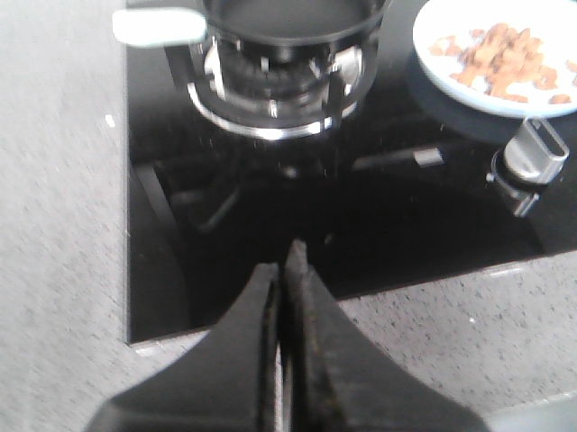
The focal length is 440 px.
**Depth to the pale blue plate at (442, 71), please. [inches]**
15.7 inches

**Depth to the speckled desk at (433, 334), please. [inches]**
11.2 inches

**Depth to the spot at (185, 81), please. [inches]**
15.6 inches

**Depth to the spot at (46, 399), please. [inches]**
10.7 inches

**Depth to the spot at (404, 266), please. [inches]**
12.2 inches

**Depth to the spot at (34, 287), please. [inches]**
12.4 inches

